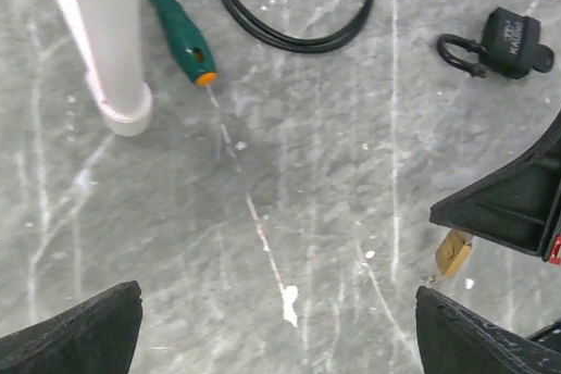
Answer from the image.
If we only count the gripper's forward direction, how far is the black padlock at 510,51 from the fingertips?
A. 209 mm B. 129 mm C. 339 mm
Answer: C
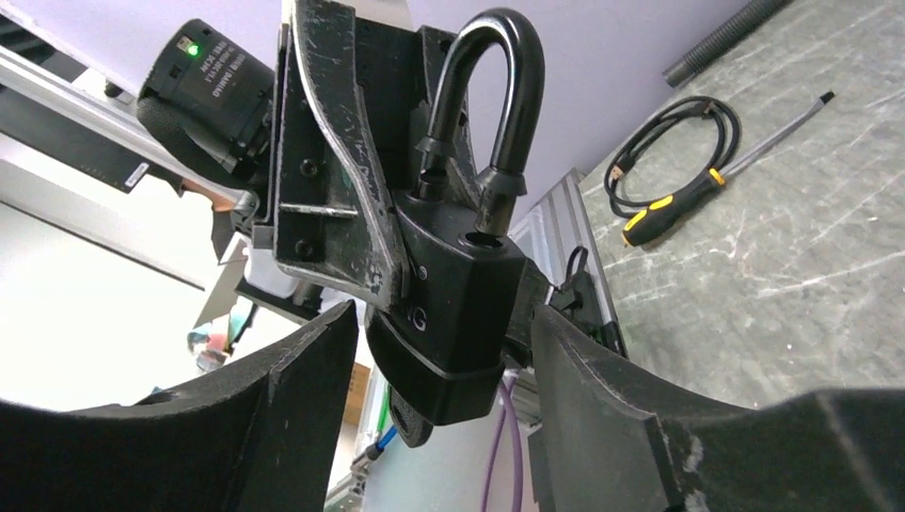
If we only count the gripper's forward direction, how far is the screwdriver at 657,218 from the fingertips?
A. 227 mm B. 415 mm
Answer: A
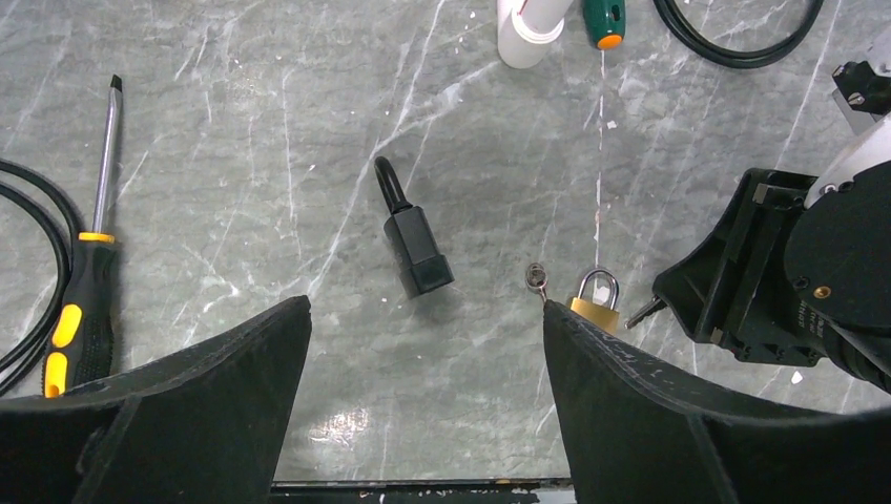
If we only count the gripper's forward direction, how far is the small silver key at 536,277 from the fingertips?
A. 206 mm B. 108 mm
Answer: B
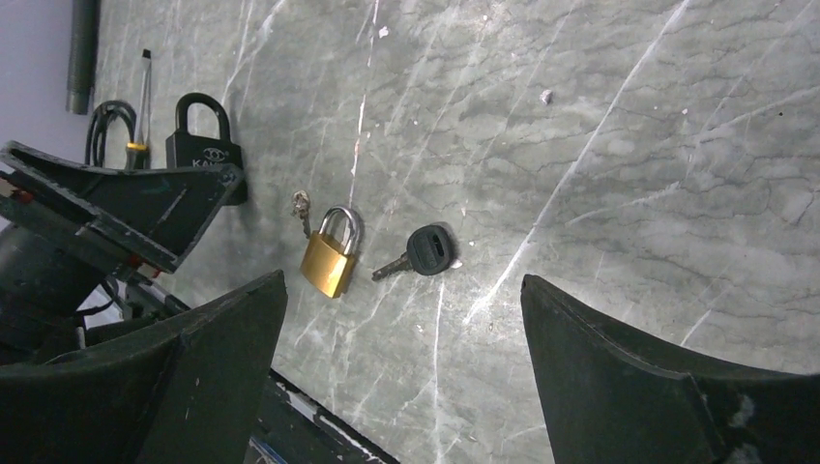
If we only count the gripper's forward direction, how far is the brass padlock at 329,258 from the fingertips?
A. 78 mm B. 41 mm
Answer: A
